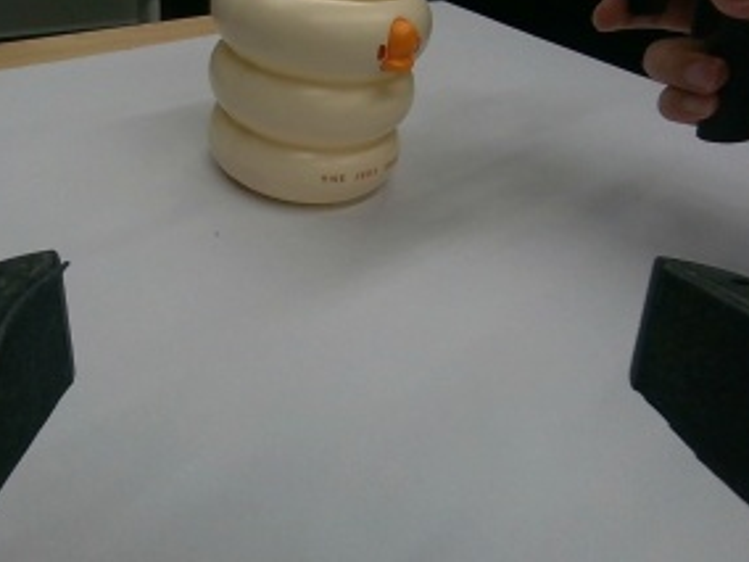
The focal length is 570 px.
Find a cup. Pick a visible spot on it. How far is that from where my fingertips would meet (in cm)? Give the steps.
Where the fingertips would meet: at (342, 284), depth ~ 11.4 cm
Cup: at (325, 30), depth ~ 23.2 cm
Ahead = object depth - fingertip depth = 23.2 - 11.4 = 11.8 cm
Right of the fingertips ~ 0.4 cm
Down from the fingertips ~ -9.5 cm
Distance = sqrt(ahead**2 + right**2 + down**2) = sqrt(11.8**2 + 0.4**2 + (-9.5)**2) = 15.2 cm
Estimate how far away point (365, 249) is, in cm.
27.0
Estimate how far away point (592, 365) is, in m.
0.229
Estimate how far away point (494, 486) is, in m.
0.181
